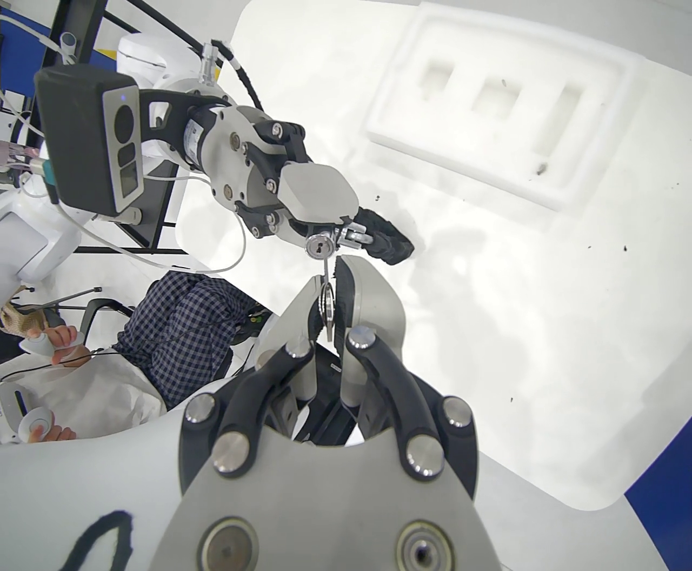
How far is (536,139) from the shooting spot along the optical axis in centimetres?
31.9

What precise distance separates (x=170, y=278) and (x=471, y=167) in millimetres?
875

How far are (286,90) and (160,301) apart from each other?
0.71m

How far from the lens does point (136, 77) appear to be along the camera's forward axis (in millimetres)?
215

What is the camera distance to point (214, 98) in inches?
7.94

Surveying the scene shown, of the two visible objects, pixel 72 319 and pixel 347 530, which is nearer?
pixel 347 530

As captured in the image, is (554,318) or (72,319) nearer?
(554,318)

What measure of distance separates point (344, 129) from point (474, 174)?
0.24m

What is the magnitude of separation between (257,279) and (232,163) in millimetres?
390

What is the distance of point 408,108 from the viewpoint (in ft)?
1.24

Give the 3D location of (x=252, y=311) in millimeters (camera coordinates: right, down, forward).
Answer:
(-343, 149, 1056)

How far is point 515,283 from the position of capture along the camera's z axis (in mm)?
366

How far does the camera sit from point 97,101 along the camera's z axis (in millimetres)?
105

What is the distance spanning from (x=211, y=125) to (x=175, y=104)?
0.03 meters

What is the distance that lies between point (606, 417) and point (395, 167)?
48.5 centimetres

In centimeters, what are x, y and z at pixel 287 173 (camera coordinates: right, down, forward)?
(-2.8, -5.9, 15.0)

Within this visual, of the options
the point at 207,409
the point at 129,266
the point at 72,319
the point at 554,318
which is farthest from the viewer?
the point at 72,319

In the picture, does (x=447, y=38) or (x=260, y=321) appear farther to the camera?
(x=260, y=321)

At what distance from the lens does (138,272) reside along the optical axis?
66.22 inches

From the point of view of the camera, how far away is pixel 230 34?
3.907 ft

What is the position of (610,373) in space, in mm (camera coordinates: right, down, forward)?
(379, 136, 320)

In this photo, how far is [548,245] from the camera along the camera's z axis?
1.133 feet

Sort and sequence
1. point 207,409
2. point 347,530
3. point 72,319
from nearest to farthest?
1. point 347,530
2. point 207,409
3. point 72,319
